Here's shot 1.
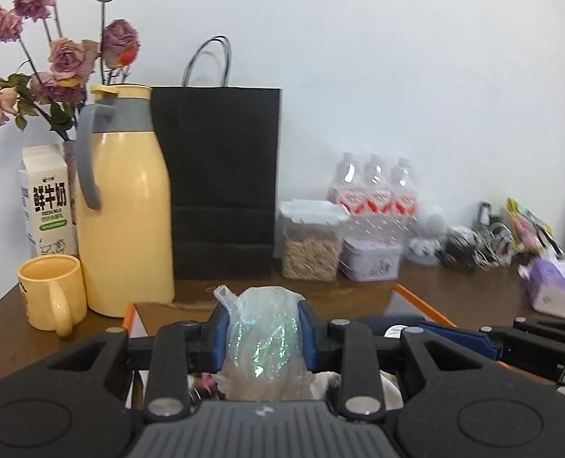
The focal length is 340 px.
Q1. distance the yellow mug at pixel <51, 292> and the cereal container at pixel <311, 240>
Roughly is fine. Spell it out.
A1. Four hundred six millimetres

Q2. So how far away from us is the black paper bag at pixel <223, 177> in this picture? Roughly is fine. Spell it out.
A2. Five hundred thirty-nine millimetres

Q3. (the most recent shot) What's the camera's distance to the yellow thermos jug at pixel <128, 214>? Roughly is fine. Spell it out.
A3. Three hundred eighty-nine millimetres

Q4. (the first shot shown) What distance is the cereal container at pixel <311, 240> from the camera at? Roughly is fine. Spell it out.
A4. Five hundred sixty-eight millimetres

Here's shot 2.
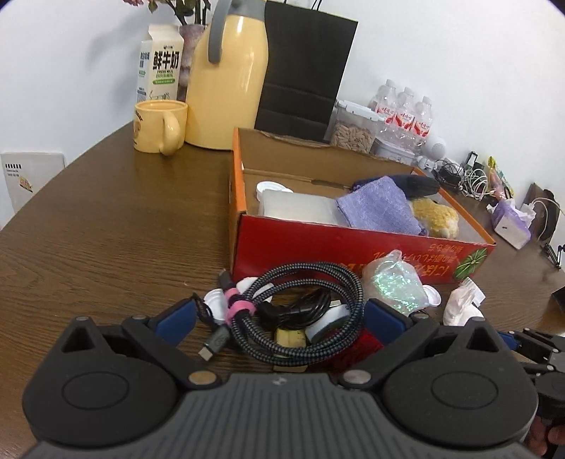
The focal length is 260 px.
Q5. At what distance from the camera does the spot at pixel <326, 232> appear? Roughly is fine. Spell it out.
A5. One hundred ninety-one millimetres

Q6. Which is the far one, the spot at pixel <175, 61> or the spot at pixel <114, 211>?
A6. The spot at pixel <175, 61>

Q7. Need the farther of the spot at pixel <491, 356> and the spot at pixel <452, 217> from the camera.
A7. The spot at pixel <452, 217>

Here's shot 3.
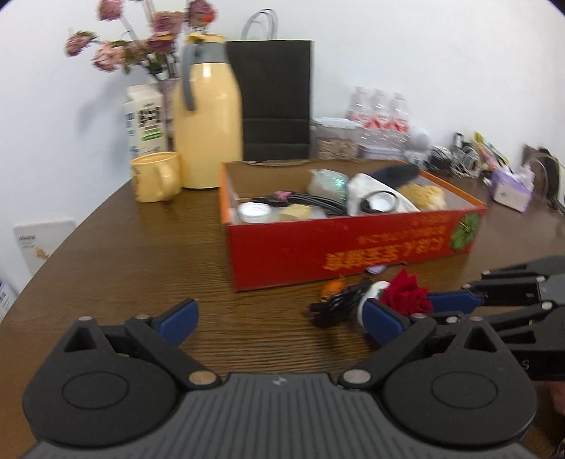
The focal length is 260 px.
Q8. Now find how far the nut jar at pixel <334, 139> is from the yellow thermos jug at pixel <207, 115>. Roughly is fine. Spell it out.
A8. Three hundred eleven millimetres

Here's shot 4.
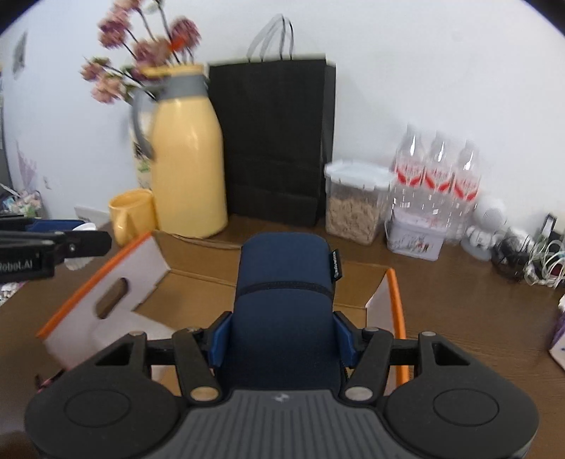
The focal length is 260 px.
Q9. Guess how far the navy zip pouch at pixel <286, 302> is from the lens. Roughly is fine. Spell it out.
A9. One hundred nineteen millimetres

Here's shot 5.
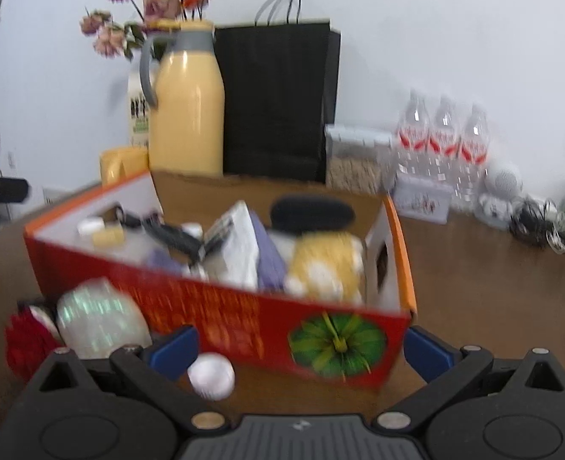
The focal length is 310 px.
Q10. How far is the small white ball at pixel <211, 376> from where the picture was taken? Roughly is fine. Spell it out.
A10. One hundred eighty-five millimetres

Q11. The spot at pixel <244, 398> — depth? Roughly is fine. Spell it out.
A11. One hundred eighty-one millimetres

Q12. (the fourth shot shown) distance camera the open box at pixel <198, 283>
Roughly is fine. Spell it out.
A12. Three hundred fifty-seven millimetres

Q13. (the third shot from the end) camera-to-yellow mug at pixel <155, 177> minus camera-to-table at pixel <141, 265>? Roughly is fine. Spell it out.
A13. One hundred forty-one millimetres

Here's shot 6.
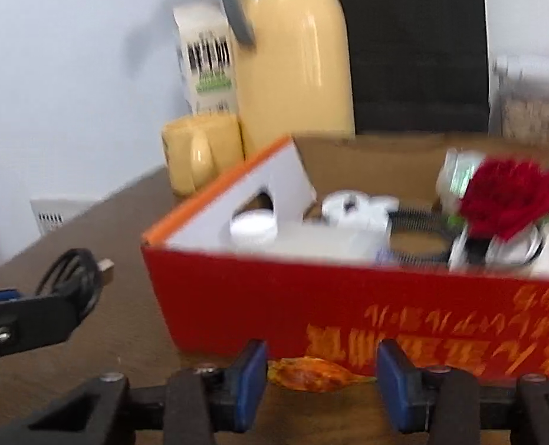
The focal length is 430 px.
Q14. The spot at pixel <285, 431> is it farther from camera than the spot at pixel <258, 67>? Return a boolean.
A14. False

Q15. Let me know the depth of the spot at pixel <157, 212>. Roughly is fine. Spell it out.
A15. Four hundred seventy-three millimetres

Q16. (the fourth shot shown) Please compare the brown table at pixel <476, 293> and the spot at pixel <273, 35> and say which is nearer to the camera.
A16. The brown table at pixel <476, 293>

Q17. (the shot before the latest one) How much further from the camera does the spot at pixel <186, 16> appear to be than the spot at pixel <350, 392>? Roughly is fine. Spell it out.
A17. Three hundred fourteen millimetres

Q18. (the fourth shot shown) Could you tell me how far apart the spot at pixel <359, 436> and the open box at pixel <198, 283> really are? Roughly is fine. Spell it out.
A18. Three hundred forty-three millimetres

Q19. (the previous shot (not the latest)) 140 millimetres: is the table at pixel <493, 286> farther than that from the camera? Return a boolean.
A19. True

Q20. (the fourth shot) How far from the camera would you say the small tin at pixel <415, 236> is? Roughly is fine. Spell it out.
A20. Four hundred twenty millimetres

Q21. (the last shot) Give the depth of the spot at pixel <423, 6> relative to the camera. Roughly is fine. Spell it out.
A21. Four hundred eighty-seven millimetres

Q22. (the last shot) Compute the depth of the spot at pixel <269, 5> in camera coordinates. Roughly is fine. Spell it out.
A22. Four hundred thirty-four millimetres

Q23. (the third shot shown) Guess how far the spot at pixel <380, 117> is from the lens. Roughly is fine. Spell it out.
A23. Six hundred fifty-six millimetres

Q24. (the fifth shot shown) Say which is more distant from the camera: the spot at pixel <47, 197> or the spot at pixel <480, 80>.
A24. The spot at pixel <47, 197>

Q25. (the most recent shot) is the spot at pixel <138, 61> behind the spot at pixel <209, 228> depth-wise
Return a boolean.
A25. True

